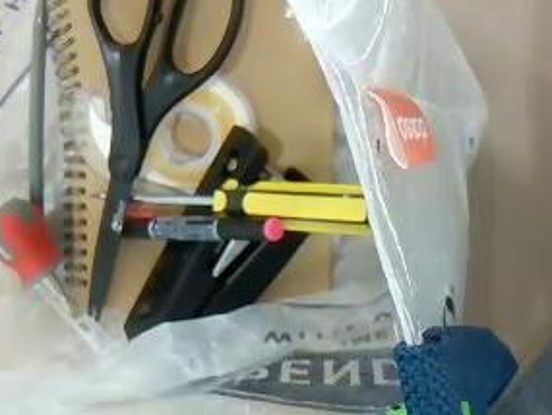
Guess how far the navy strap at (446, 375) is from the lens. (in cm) 11.5 cm
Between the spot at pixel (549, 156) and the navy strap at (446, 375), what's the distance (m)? 0.278 m
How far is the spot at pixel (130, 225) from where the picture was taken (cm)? 27.2 cm
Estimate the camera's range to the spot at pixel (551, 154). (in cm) 36.0 cm
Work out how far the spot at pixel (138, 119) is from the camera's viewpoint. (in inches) 10.5 in
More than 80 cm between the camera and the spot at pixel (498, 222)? Nope
